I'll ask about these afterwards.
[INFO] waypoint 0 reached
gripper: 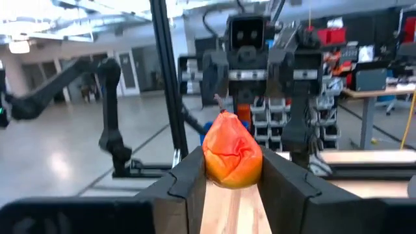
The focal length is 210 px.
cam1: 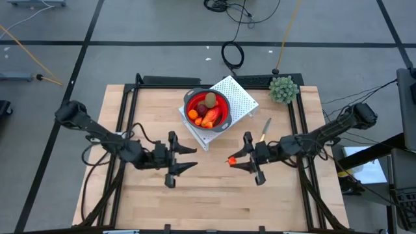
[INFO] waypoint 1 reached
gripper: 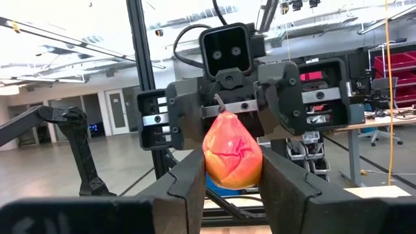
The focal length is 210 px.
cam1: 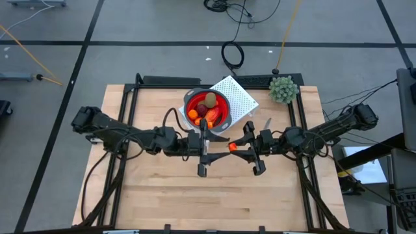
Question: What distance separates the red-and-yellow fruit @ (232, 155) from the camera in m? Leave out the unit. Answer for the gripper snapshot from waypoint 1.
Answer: 0.09

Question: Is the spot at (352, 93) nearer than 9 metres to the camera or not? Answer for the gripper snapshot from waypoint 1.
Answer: Yes.

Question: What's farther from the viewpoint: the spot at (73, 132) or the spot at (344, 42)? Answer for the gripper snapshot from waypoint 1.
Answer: spot at (344, 42)

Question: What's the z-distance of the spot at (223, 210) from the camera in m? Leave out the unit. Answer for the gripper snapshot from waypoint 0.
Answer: 0.54

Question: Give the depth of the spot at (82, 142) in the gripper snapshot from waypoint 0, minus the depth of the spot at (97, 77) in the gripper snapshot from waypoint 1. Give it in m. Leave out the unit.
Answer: -1.61

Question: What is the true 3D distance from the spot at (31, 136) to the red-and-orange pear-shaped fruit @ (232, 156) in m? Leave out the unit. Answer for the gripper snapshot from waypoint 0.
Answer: 6.14

